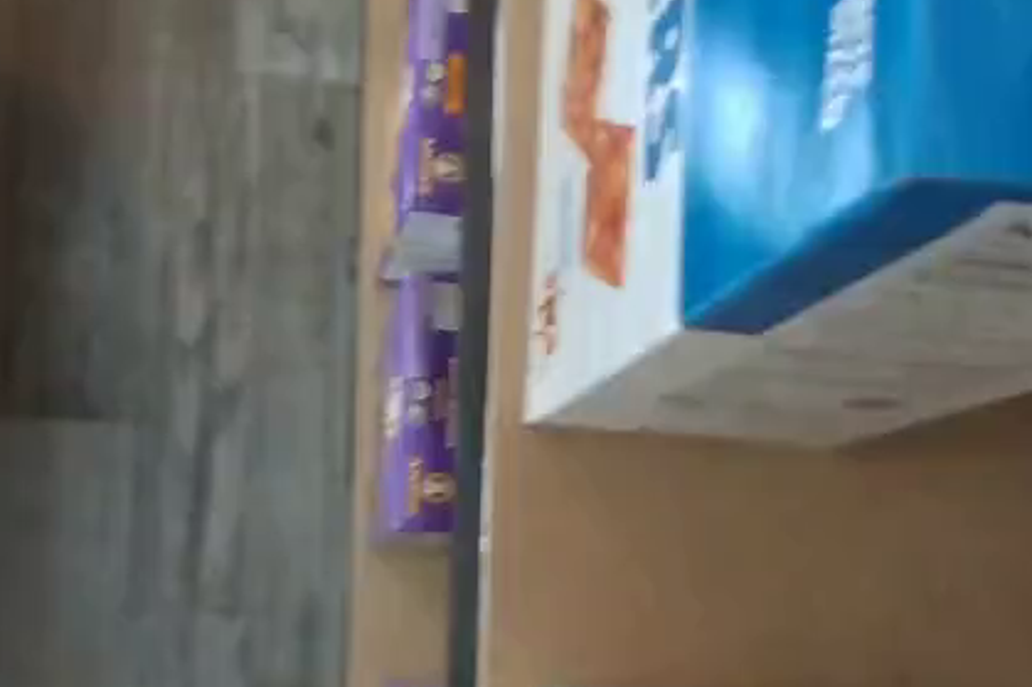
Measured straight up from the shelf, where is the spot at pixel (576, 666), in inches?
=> 0.0
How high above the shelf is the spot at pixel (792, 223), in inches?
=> 7.1
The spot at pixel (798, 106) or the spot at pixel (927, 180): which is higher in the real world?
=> spot at pixel (927, 180)
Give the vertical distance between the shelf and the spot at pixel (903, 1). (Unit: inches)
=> 8.2
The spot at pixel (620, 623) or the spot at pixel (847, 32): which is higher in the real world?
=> spot at pixel (847, 32)
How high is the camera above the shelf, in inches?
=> 13.0
